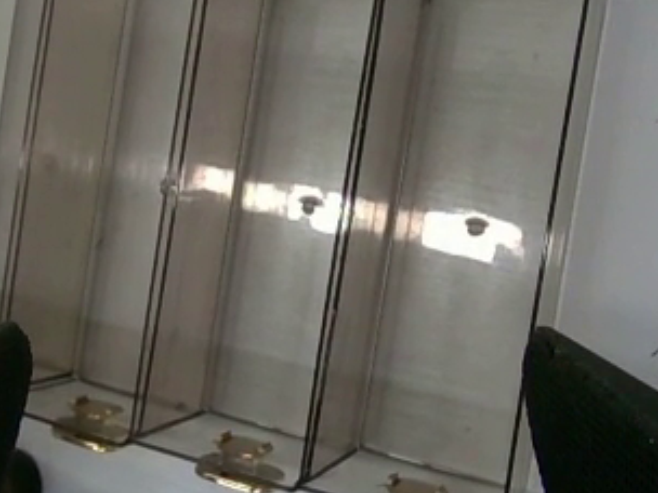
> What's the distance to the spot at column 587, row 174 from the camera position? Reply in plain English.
The spot at column 587, row 174 sits about 358 millimetres away.
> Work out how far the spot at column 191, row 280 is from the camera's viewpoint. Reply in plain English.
Around 425 millimetres.
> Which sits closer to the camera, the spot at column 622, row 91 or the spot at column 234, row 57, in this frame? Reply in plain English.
Looks like the spot at column 622, row 91.
